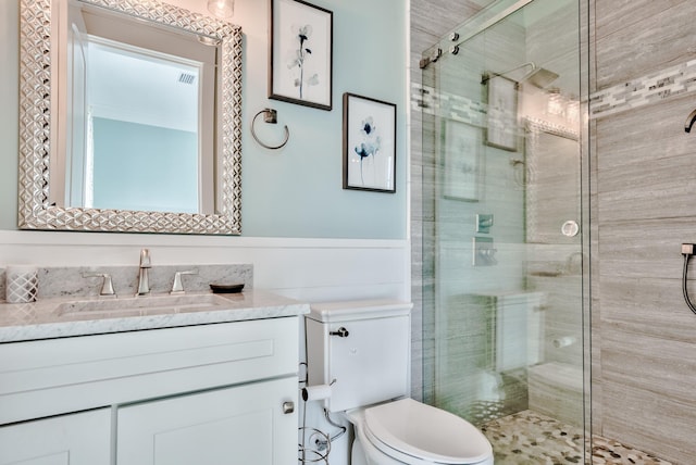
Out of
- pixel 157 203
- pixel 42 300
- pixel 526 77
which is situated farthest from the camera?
pixel 526 77

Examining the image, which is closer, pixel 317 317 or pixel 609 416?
pixel 317 317

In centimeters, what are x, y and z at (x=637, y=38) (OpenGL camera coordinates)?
(151, 101, -205)

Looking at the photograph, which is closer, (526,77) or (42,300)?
(42,300)

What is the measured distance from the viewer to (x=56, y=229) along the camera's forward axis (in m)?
1.24

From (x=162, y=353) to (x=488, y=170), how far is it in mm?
1468

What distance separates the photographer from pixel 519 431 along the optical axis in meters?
1.65

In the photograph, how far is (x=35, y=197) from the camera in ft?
4.00

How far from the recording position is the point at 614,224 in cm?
214

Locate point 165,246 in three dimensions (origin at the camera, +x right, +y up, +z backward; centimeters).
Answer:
(-64, -5, -139)

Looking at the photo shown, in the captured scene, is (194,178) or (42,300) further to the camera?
(194,178)

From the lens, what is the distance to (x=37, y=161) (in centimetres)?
123

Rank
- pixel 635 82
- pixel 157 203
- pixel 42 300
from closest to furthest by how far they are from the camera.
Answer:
pixel 42 300 → pixel 157 203 → pixel 635 82

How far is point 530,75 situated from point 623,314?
139 cm

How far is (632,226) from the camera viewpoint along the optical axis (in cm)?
207

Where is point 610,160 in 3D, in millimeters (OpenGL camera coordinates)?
(1452, 400, -2180)

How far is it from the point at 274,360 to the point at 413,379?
1.11 metres

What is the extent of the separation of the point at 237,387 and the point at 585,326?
1.18 metres

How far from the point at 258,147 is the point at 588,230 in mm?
1262

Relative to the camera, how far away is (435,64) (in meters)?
2.03

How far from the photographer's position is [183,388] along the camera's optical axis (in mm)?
948

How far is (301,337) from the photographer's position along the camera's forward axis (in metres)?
1.60

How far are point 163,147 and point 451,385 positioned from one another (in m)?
1.64
